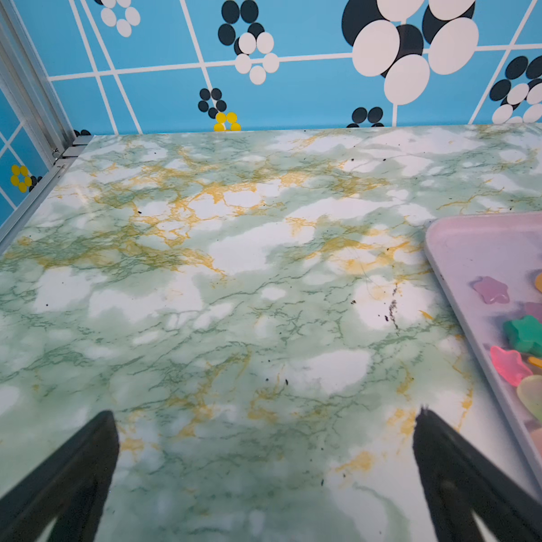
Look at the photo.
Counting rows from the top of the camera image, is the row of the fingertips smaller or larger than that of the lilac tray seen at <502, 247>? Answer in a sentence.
The row number is larger for the fingertips.
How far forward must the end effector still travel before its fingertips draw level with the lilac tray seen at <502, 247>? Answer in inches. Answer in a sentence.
The approach depth from the fingertips to the lilac tray seen at <502, 247> is about 6.2in.
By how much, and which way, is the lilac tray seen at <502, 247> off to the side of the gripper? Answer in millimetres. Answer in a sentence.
The arm's lateral step to align the jaws with the lilac tray seen at <502, 247> is 195mm right.
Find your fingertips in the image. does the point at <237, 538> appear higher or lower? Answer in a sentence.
The point at <237, 538> is lower in the image.
